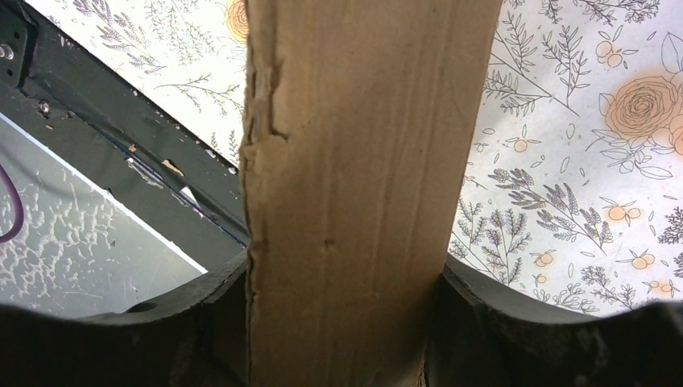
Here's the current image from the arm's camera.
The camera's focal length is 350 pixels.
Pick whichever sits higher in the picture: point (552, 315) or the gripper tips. In the picture, the gripper tips appear higher than point (552, 315).
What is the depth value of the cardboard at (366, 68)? The camera is 0.070 meters from the cardboard.
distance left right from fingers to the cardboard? I'd say 0.005 meters to the right.
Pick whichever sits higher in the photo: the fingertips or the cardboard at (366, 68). In the photo, the cardboard at (366, 68) appears higher than the fingertips.
